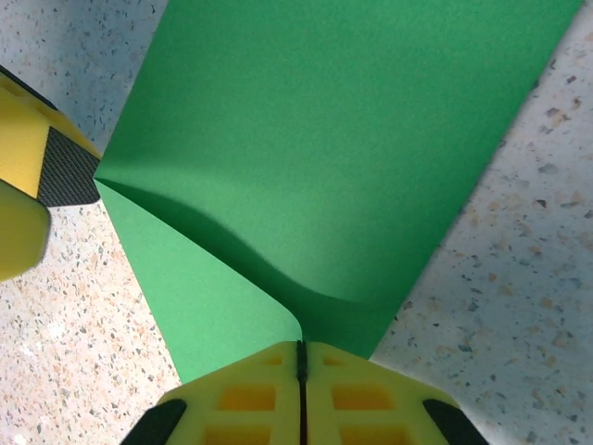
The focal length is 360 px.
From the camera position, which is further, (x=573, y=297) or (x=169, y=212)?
(x=169, y=212)

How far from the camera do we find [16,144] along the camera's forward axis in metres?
0.118

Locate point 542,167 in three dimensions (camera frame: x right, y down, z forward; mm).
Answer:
(60, -14, 88)

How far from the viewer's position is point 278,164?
0.108m

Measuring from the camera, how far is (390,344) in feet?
0.351

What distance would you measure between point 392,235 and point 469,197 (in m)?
0.022

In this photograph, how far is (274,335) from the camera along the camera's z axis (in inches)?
4.41

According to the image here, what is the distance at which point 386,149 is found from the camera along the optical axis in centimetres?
9.8

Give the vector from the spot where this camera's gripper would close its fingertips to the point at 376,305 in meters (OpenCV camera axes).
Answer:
(0.021, -0.012, 0.012)

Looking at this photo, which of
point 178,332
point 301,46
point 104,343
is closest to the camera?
point 301,46

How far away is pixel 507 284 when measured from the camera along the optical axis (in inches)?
3.65

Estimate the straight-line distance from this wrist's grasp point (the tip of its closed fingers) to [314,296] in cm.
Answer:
2.1

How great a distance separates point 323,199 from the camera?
0.105 meters

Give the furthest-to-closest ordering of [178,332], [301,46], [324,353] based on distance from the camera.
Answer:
1. [178,332]
2. [301,46]
3. [324,353]

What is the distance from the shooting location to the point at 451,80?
9.4cm

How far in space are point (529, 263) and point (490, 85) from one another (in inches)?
1.79

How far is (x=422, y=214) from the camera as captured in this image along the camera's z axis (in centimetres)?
9.8

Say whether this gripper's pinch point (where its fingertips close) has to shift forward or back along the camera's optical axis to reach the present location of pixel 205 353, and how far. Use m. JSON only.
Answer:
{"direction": "forward", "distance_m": 0.030}

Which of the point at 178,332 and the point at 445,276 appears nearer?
the point at 445,276

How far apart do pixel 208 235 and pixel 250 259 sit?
0.052ft

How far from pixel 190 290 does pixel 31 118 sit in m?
0.076

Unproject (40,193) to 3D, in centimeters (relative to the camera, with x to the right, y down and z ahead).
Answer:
(-9.0, -1.1, 12.5)

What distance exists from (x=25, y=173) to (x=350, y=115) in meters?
0.110

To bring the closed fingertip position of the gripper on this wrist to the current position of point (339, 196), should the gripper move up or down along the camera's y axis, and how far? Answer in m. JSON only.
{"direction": "up", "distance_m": 0.043}

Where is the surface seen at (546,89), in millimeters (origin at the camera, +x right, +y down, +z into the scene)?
(60, -33, 86)

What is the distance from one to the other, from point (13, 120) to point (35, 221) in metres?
0.064

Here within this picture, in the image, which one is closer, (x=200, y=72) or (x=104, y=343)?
(x=200, y=72)
